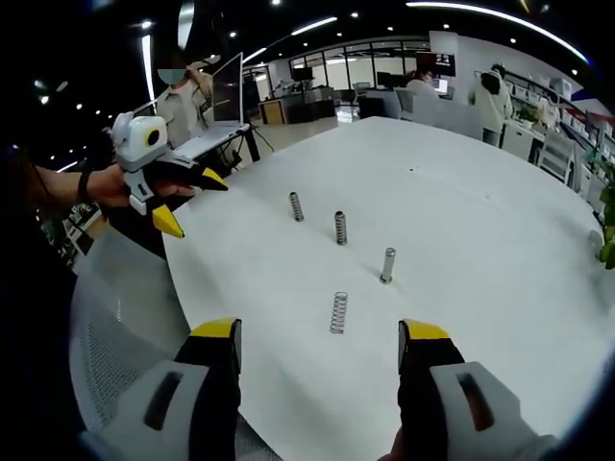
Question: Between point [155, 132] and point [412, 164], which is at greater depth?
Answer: point [412, 164]

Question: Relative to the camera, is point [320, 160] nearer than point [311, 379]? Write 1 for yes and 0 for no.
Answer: 0

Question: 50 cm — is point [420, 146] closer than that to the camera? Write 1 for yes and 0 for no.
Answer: 0

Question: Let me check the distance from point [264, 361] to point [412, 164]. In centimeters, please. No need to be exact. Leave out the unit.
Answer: 57

